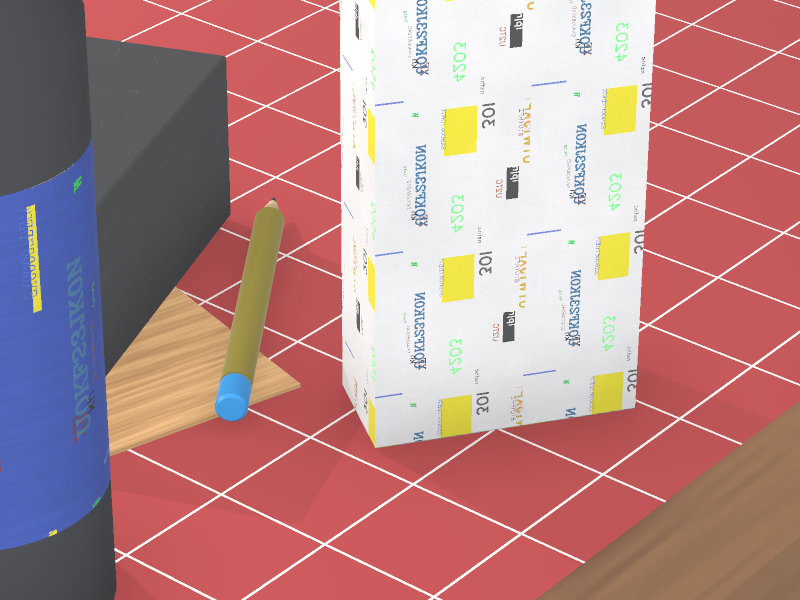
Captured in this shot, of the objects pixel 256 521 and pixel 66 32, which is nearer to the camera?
pixel 66 32

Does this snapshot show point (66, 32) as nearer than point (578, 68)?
Yes

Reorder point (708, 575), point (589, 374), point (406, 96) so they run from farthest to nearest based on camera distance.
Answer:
point (589, 374), point (406, 96), point (708, 575)

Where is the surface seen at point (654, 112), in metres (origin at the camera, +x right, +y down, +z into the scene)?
(0.099, -0.073, 1.143)

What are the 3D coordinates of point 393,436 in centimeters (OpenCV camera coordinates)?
(-0.2, 4.3, 93.3)

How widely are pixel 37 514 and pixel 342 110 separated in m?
0.175

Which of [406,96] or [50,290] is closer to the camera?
[50,290]

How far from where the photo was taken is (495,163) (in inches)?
35.21

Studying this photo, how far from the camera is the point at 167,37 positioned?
3.941 feet

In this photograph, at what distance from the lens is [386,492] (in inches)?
35.94

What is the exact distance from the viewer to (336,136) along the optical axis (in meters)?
1.124

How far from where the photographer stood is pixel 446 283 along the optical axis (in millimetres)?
911

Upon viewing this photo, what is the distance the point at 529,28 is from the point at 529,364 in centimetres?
11.8

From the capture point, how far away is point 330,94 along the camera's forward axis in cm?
115.6

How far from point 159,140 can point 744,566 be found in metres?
0.588

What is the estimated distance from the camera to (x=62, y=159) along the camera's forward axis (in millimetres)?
773

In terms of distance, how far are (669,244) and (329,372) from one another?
0.489 feet

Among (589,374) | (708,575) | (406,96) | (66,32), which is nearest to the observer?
(708,575)

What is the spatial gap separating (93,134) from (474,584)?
8.53 inches

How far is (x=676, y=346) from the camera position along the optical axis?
38.97 inches

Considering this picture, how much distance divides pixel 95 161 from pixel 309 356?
9.7 centimetres

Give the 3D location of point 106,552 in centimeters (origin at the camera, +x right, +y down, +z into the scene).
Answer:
(-8.5, 7.3, 85.0)

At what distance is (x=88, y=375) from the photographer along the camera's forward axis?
81.3cm
